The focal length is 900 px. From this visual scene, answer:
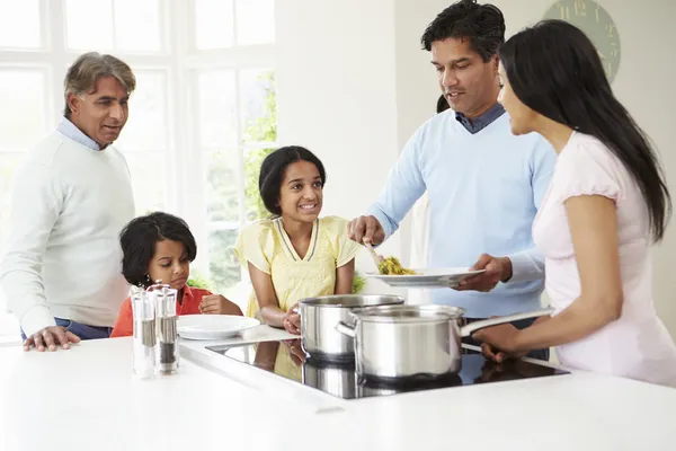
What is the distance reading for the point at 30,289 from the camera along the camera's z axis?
254cm

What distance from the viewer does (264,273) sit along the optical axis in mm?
2861

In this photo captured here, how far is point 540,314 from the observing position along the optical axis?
5.82 feet

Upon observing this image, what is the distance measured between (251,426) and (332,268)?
1530mm

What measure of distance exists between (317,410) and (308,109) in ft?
11.7

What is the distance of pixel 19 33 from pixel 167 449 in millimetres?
4557

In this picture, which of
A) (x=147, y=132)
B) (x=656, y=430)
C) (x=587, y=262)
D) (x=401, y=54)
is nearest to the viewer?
(x=656, y=430)

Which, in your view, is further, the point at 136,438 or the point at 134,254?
the point at 134,254

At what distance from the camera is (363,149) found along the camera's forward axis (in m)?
4.70

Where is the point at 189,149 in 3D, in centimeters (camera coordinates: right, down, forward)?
(-92, -47, 558)

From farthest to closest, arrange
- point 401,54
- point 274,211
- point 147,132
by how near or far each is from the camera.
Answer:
point 147,132 → point 401,54 → point 274,211

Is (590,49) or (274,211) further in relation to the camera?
(274,211)

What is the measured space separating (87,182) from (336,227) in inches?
31.9

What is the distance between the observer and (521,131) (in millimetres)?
1903

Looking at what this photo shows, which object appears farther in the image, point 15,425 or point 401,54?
point 401,54

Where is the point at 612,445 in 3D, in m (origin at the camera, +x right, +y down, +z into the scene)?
(0.38, 0.30, 1.23)

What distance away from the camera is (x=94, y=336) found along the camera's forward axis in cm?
287

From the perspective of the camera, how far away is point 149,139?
5.57 m

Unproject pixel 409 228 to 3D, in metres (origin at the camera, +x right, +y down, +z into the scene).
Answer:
(0.36, 0.01, 4.53)

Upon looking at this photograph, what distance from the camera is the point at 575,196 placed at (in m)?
1.67

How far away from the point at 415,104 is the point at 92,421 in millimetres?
3304

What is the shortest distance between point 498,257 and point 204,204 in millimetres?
3600

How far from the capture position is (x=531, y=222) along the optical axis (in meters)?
2.42
